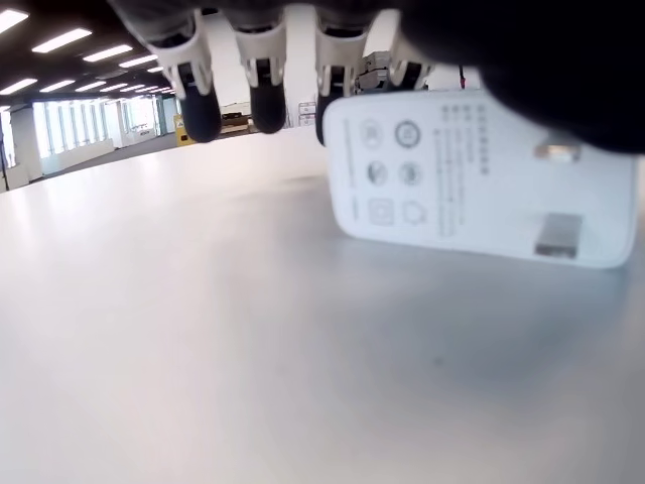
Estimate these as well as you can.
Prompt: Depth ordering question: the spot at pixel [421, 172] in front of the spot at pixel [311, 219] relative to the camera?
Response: Yep

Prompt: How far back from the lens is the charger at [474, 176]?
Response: It's roughly 6.7 cm from the lens.

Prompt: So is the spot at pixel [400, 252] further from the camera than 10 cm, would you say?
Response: Nope

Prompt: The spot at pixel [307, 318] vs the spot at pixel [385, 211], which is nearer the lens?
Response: Looks like the spot at pixel [307, 318].

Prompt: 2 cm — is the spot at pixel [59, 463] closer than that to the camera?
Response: Nope

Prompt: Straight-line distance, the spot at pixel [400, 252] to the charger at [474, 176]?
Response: approx 2.0 cm

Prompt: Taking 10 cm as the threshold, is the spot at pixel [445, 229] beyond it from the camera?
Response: Nope

